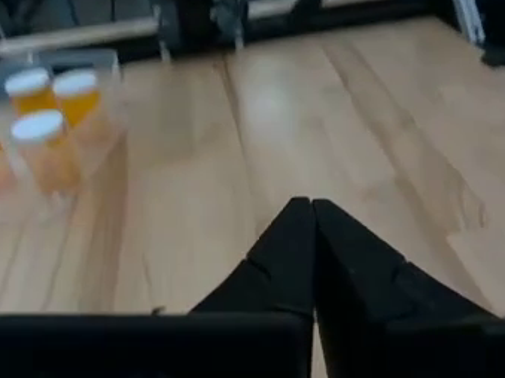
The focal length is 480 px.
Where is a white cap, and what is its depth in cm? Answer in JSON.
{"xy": [37, 125], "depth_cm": 43.4}
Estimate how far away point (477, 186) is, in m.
0.415
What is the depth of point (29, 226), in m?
0.422
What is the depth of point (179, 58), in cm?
70.1
